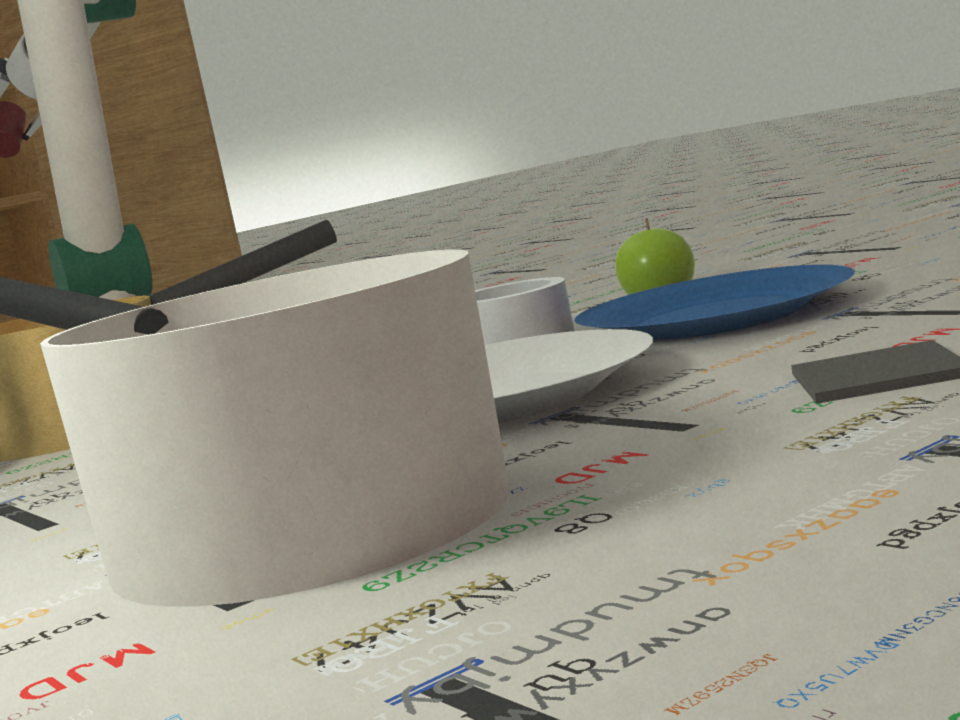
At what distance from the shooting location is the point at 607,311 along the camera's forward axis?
104.3 centimetres

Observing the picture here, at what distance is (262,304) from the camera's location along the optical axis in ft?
2.338

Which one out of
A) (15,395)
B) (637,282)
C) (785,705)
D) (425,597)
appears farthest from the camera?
(637,282)

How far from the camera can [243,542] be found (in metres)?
0.536

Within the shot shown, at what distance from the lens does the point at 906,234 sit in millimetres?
1256

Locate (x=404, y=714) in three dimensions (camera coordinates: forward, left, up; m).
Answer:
(0.400, 0.023, -0.107)

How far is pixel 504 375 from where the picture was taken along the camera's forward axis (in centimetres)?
90.8

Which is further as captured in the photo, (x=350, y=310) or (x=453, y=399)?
(x=453, y=399)

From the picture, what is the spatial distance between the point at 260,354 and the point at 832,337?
0.444 meters

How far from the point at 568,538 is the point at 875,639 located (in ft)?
0.565

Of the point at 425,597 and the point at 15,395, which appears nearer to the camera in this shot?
the point at 425,597

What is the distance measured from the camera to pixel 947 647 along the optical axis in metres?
0.371

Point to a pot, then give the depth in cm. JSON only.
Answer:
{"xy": [276, 425], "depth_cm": 52.7}

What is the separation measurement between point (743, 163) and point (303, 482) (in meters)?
2.663

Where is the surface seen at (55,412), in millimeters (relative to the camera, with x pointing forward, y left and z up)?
(993, 320, -40)

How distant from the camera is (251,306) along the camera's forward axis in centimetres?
71.1

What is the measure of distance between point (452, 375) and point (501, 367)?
0.349m

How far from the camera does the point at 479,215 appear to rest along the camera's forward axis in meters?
3.119

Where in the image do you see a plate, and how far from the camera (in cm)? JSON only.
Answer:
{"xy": [716, 301], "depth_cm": 105.3}
